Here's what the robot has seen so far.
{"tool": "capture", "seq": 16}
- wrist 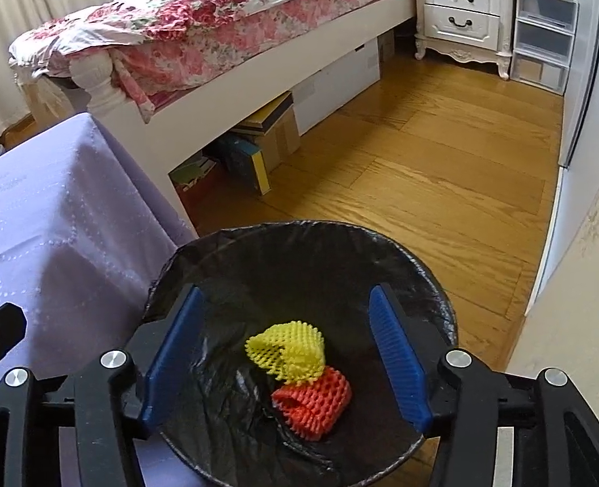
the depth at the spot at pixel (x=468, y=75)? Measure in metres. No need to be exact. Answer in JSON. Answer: {"estimate_m": 1.47}
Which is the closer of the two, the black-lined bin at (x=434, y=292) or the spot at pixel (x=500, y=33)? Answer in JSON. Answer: {"estimate": "black-lined bin at (x=434, y=292)"}
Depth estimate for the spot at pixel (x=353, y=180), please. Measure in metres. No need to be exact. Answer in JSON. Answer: {"estimate_m": 1.09}
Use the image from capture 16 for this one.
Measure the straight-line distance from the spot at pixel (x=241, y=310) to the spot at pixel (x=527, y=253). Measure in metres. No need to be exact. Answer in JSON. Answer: {"estimate_m": 0.81}
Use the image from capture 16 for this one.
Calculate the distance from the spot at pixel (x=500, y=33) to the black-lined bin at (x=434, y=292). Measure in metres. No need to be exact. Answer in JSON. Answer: {"estimate_m": 1.65}
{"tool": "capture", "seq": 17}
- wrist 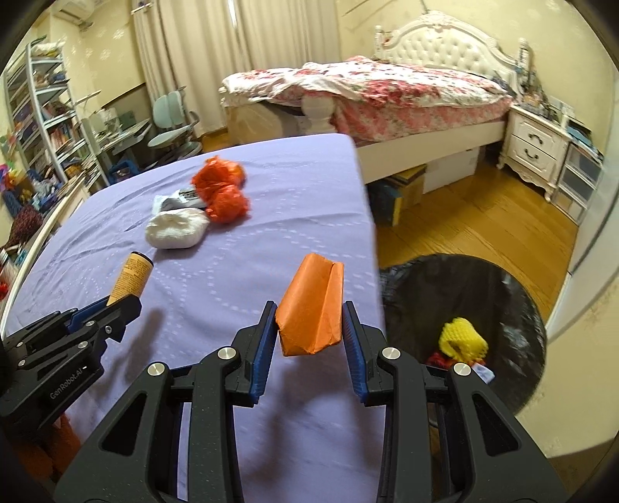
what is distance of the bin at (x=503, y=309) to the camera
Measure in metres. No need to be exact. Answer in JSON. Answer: {"estimate_m": 0.28}
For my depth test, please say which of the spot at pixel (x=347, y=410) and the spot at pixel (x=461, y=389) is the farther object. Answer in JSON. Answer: {"estimate": "spot at pixel (x=347, y=410)"}
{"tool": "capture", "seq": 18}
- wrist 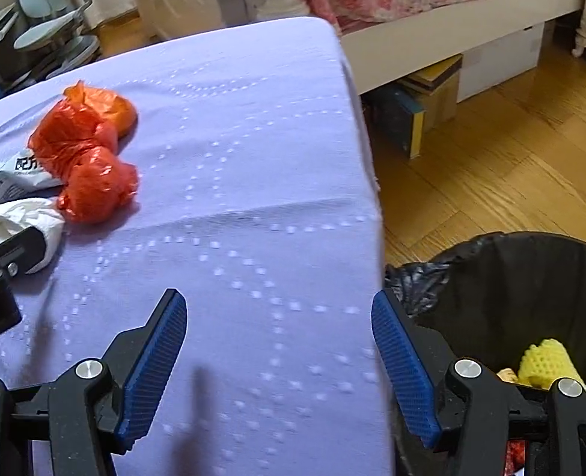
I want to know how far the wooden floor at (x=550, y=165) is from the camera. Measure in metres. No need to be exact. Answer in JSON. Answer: {"estimate_m": 0.91}
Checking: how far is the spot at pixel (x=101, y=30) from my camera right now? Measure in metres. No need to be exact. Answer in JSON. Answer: {"estimate_m": 2.20}
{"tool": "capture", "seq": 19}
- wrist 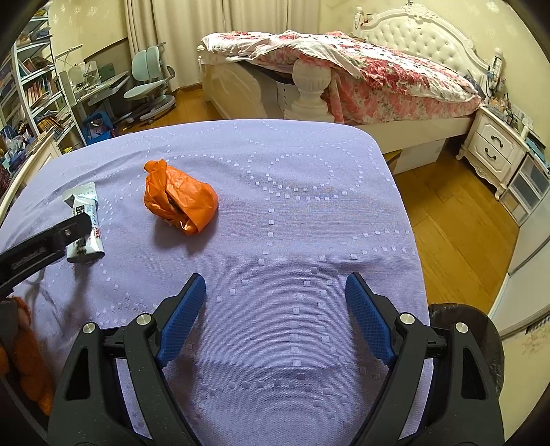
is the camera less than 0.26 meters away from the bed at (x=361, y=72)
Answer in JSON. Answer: {"estimate": false}
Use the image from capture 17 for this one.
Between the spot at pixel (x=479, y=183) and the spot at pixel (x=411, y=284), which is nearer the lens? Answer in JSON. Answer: {"estimate": "spot at pixel (x=411, y=284)"}
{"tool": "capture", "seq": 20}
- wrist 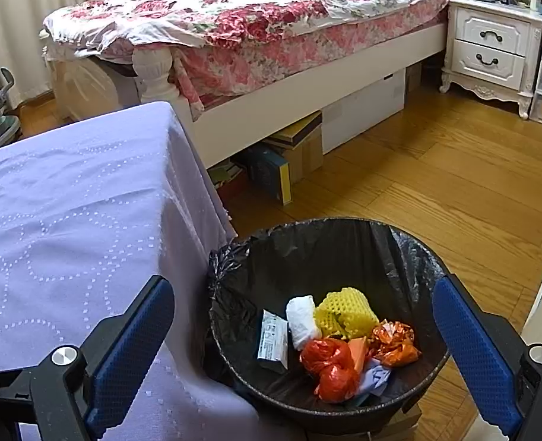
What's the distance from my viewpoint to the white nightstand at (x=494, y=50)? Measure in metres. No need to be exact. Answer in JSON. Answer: {"estimate_m": 1.44}
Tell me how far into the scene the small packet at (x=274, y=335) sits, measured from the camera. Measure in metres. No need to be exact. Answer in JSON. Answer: {"estimate_m": 0.39}
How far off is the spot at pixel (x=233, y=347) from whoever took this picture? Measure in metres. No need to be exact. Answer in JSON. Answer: {"estimate_m": 0.36}
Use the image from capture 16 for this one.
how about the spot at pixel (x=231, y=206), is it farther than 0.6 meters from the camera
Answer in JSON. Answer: {"estimate": true}
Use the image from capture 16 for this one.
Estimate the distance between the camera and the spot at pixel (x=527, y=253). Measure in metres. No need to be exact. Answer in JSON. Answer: {"estimate_m": 0.81}
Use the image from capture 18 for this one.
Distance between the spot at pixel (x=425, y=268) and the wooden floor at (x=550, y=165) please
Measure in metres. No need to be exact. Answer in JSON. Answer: {"estimate_m": 0.96}
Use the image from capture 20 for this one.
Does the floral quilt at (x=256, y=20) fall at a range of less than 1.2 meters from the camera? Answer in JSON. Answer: {"estimate": true}
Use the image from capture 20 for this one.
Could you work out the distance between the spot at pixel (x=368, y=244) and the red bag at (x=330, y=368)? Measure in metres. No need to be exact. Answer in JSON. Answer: {"estimate_m": 0.17}
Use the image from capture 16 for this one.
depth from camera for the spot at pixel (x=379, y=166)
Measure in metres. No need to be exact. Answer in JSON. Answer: {"estimate_m": 1.12}
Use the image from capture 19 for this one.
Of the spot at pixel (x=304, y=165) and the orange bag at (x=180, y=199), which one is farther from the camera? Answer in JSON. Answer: {"estimate": "spot at pixel (x=304, y=165)"}
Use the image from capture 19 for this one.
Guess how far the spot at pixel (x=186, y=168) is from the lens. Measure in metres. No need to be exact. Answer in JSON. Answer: {"estimate_m": 0.19}
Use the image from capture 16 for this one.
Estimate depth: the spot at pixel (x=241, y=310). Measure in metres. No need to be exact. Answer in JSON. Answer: {"estimate_m": 0.36}
